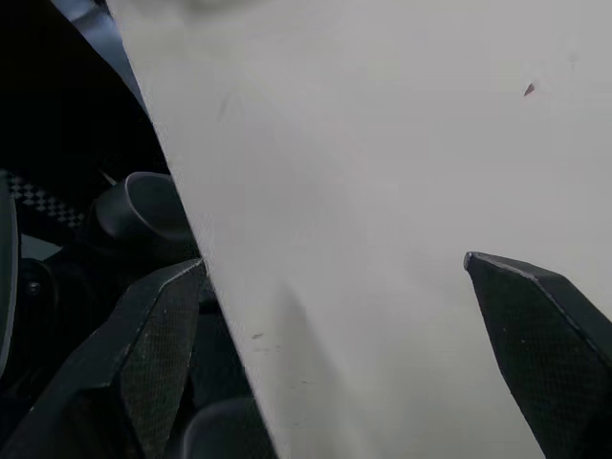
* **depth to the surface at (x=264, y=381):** 13.8 cm.
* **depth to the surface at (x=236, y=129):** 20.4 cm.
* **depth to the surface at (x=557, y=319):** 6.6 cm.
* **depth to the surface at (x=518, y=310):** 7.9 cm.
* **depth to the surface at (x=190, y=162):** 20.3 cm.
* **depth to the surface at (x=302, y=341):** 14.0 cm.
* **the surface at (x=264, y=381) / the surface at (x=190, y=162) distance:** 12.4 cm.
